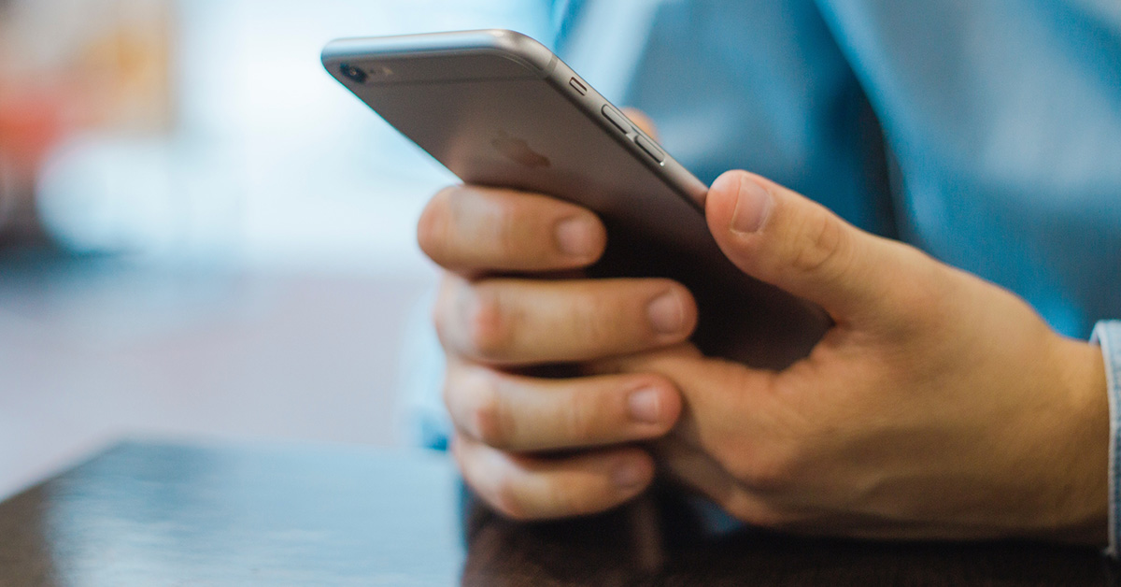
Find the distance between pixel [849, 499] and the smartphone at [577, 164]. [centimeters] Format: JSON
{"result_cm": 10.4}
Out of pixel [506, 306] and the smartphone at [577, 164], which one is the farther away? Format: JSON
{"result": "pixel [506, 306]"}
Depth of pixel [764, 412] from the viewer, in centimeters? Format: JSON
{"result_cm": 27.1}
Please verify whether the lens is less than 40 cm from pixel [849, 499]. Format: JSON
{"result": true}
